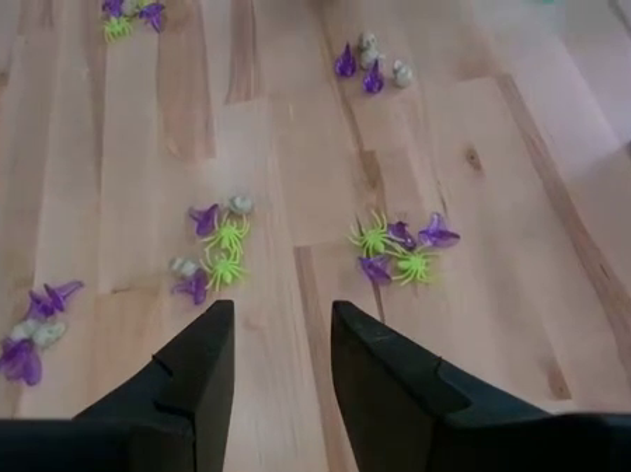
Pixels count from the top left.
L/R offset to the small purple trinket at pixel (345, 63) from the tips?
a. left: 2.5 inches b. right: 2.5 inches
b. right: 2.5 inches
Check the wrist cam and decide if the hand goes up or down to aim at the small purple trinket at pixel (345, 63).
a. up b. down
a. up
What's the approach-axis offset to the small purple trinket at pixel (345, 63) from the fingertips?
a. 11.1 inches b. 22.7 inches c. 5.4 inches
a. 11.1 inches
